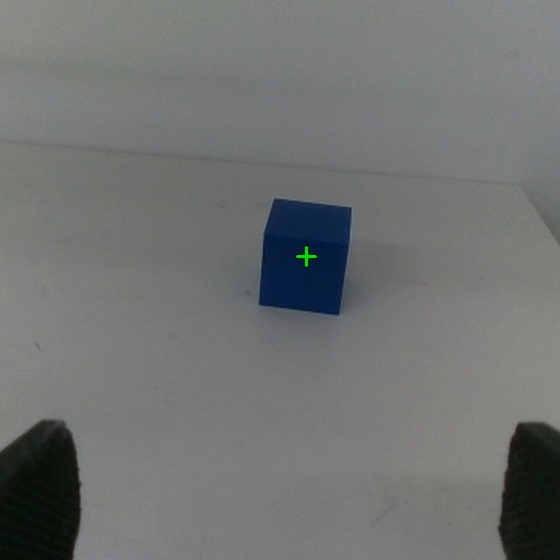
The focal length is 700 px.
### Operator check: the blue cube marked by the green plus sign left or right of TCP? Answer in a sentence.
It's right for the blue cube marked by the green plus sign.

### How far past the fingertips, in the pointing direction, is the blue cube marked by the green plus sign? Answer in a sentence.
It's 30.0 centimeters.

